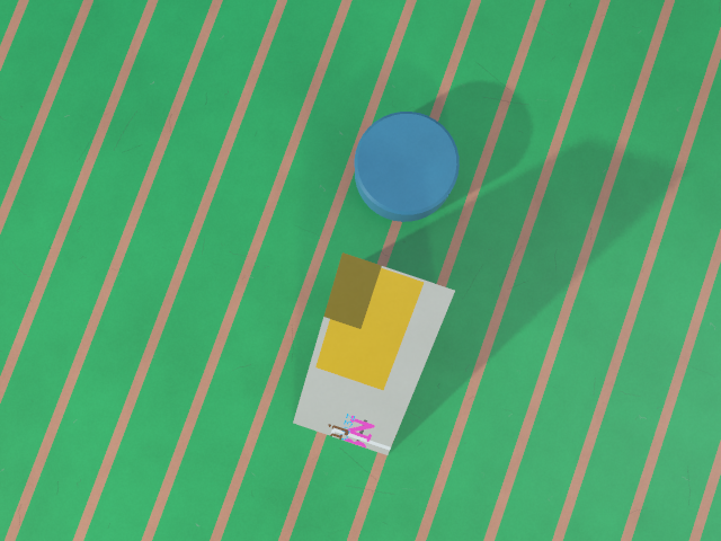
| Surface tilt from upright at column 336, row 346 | 47 deg |
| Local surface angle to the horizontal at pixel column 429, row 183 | 0 deg |
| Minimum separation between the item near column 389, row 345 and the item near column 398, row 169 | 3 cm |
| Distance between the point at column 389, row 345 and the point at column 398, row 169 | 8 cm |
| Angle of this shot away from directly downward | 5 deg |
